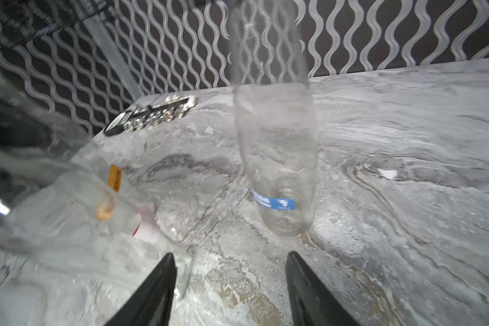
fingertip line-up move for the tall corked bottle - 1.5 cm right; 10.2 cm up
